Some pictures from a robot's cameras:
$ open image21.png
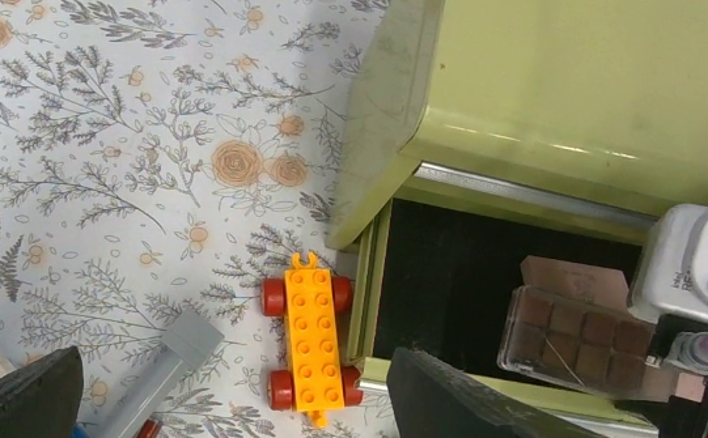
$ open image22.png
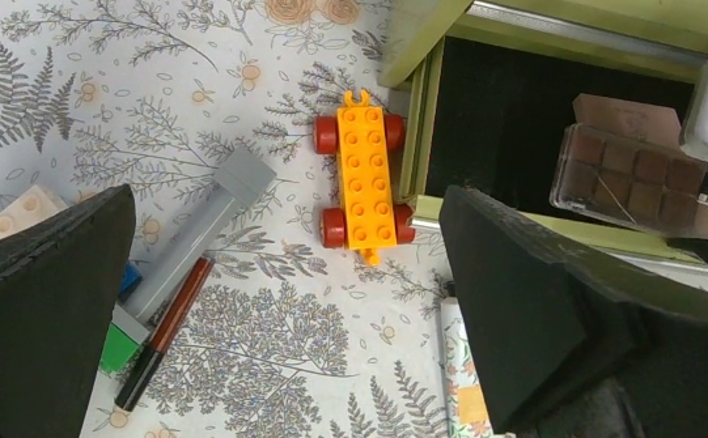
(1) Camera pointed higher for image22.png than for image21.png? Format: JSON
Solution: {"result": "no"}
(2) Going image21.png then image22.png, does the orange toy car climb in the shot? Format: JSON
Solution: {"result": "yes"}
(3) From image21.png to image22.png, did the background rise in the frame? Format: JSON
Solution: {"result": "yes"}
